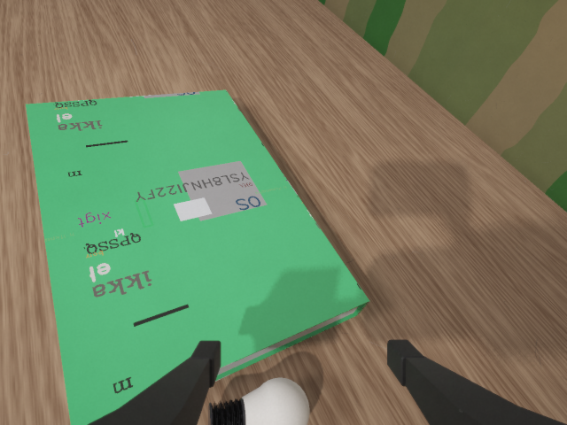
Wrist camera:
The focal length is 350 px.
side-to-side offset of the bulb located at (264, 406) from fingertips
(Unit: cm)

1.5 cm to the left

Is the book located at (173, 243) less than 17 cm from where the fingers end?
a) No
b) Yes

b

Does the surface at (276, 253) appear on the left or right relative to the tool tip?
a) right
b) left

b

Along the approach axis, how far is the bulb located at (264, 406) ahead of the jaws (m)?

0.011 m

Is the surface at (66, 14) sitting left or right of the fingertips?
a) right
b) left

b

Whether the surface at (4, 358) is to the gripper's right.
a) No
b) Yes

a

